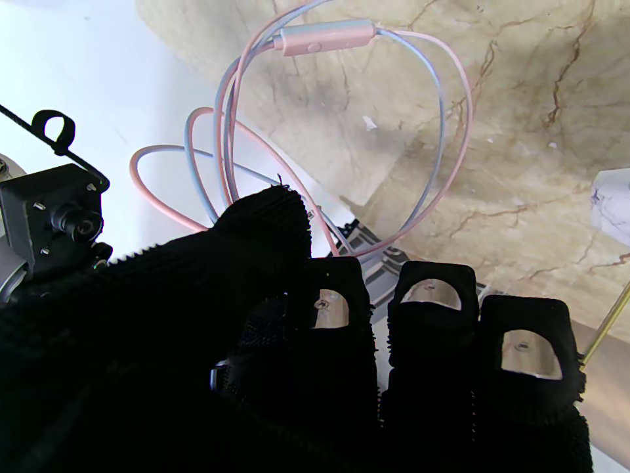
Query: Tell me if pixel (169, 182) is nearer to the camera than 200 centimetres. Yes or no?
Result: yes
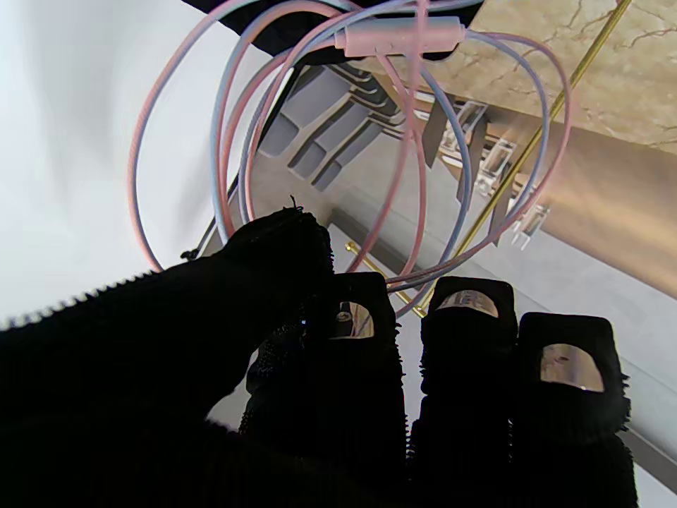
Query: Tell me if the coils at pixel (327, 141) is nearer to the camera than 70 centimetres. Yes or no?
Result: no
